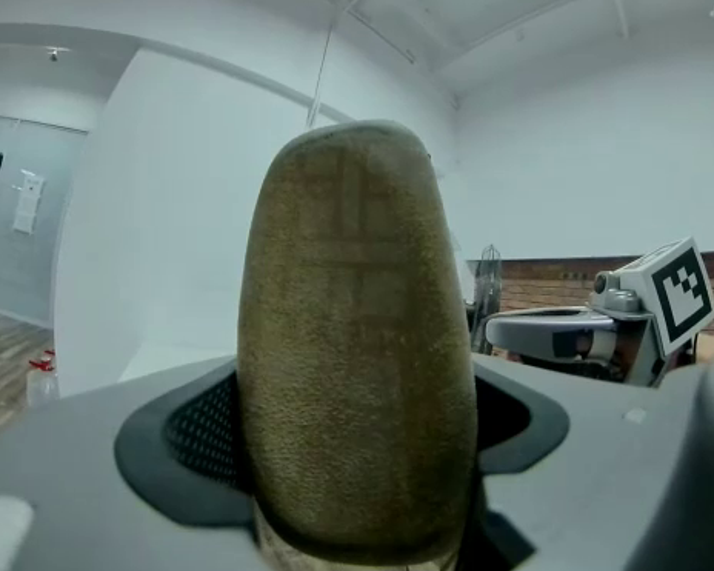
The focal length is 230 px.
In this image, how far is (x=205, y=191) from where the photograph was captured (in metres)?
0.802

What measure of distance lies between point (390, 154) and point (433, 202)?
0.087 feet

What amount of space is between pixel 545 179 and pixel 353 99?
1385 millimetres

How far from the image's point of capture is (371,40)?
110.1 cm

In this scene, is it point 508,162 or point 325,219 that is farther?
point 508,162

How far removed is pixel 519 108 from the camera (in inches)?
50.63

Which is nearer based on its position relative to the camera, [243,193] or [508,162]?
[243,193]

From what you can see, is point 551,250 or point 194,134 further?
point 551,250

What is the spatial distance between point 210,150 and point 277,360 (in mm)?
1096

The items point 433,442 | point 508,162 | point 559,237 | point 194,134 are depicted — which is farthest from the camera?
point 508,162

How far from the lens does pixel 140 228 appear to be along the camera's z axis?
0.676m

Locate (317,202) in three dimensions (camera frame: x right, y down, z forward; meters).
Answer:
(-0.015, -0.032, 0.084)

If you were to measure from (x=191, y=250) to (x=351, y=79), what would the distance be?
1.312 metres

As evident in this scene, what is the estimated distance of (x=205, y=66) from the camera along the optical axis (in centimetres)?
66.1

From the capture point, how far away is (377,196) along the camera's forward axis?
82 millimetres

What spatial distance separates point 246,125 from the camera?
2.772ft

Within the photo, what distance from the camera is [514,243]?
56.55 inches

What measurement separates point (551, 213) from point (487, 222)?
0.468 m

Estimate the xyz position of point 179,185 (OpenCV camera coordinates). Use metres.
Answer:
(-0.722, -0.385, 0.735)

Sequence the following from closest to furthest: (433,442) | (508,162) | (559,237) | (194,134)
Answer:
(433,442) < (194,134) < (559,237) < (508,162)

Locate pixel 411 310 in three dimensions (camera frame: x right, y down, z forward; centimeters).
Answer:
(1.8, 0.8, 7.5)

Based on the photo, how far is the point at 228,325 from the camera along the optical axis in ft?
3.083

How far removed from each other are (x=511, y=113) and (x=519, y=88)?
24.7 centimetres
